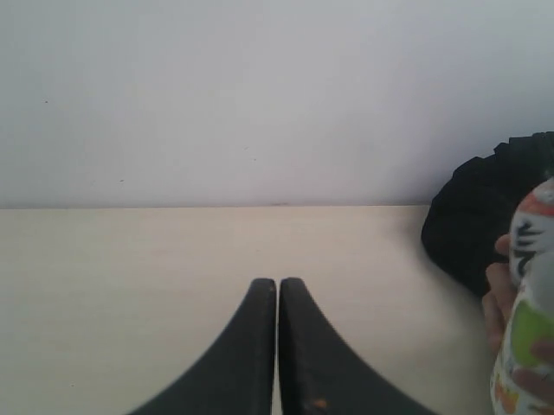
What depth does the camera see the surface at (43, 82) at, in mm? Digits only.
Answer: 597
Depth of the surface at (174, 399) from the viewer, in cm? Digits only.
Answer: 6.4
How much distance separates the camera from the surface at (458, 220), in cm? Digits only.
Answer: 57.6
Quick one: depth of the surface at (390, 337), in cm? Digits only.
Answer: 44.6
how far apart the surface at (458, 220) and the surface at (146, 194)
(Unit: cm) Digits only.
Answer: 47.2
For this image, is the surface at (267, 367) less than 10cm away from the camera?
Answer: yes
